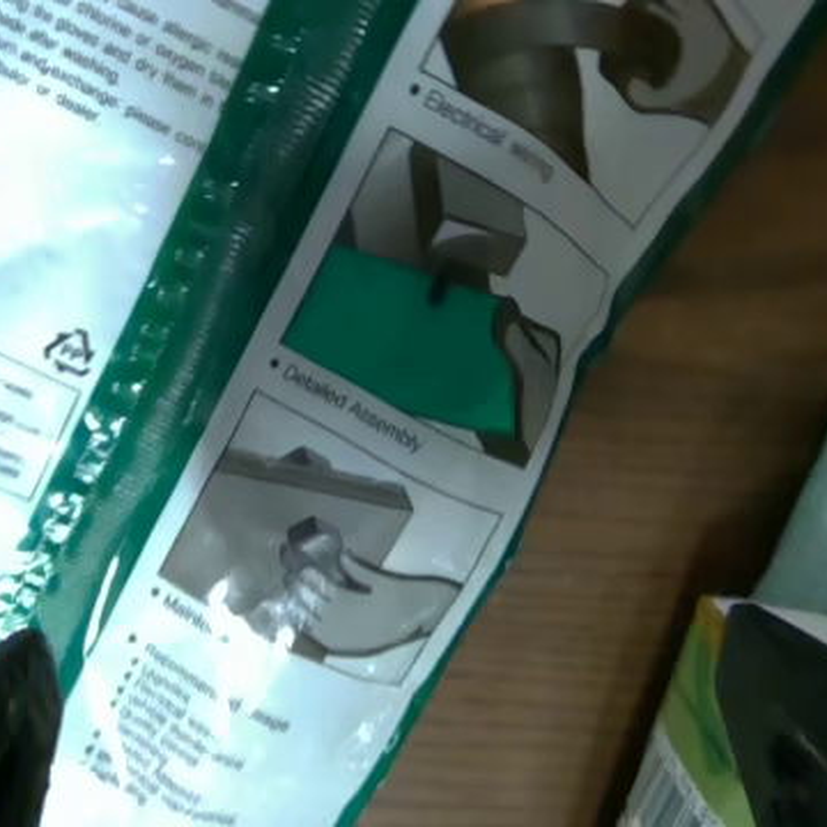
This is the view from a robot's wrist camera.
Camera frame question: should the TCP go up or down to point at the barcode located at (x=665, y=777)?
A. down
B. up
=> A. down
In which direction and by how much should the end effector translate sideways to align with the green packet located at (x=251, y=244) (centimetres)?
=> 1.9 centimetres left.
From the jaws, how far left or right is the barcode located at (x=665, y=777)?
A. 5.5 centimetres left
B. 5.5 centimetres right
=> B. 5.5 centimetres right
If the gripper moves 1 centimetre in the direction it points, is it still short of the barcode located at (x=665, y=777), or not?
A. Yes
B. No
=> A. Yes
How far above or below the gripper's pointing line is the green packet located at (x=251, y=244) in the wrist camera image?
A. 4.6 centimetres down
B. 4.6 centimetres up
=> B. 4.6 centimetres up
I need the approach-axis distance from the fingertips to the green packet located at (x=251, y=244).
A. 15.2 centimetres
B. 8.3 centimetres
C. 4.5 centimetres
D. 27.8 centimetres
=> C. 4.5 centimetres
